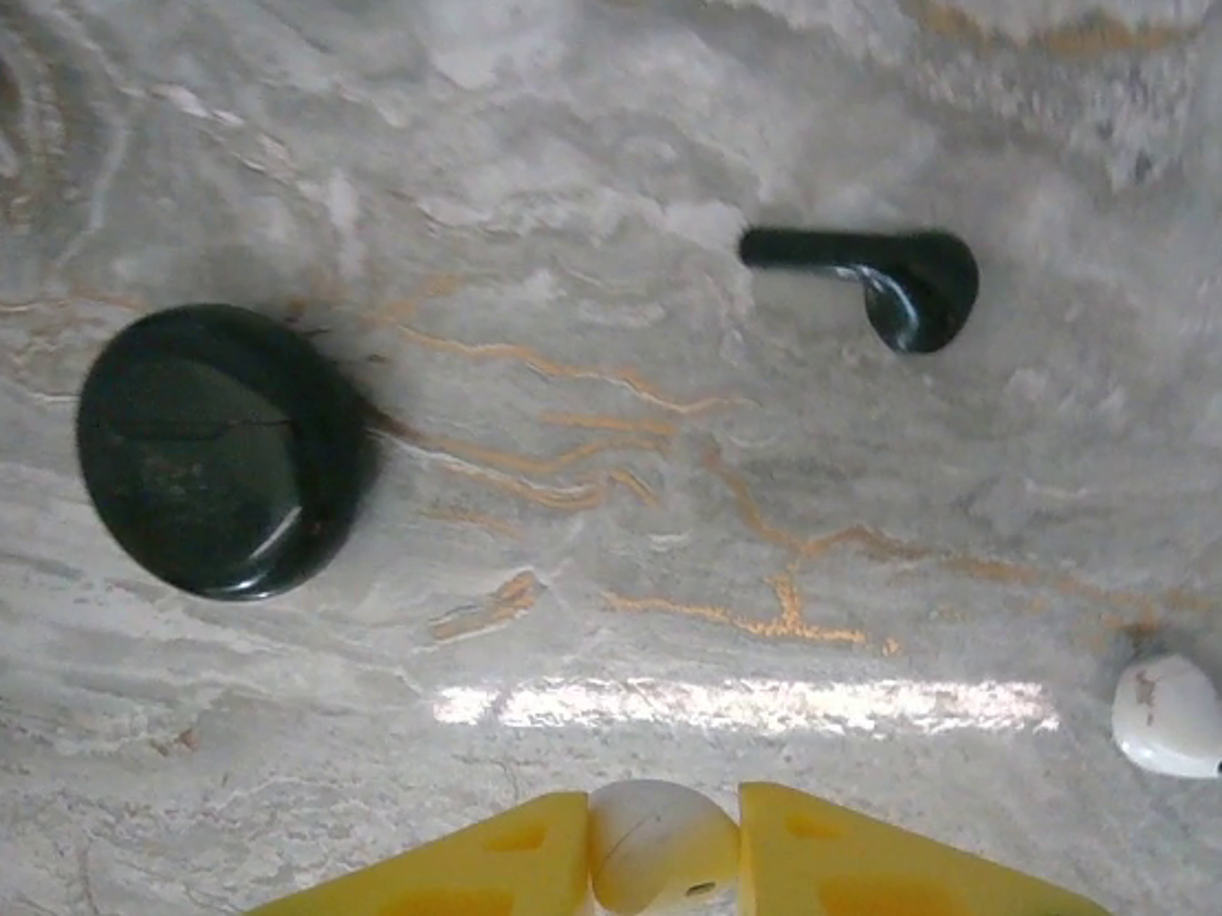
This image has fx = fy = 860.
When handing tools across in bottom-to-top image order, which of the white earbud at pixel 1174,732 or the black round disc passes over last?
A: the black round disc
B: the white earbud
A
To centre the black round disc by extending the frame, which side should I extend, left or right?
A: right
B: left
B
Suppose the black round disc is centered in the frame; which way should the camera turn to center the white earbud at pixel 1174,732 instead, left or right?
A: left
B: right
B
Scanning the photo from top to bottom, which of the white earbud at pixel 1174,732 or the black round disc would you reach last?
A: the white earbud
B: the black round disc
A
